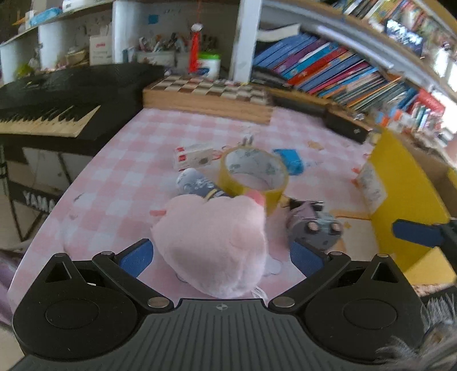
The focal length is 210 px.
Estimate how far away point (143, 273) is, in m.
0.18
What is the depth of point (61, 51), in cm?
60.1
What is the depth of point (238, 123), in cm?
42.6
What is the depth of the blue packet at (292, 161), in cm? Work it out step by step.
Real size ≈ 4.8 cm
Edge pixels: (283, 148), (300, 173)
Apparent size = √((300 - 283)² + (173 - 148)²) = 30 px
Distance from the camera = focal length × real size / apparent size = 210 × 4.8 / 30 = 33.6 cm
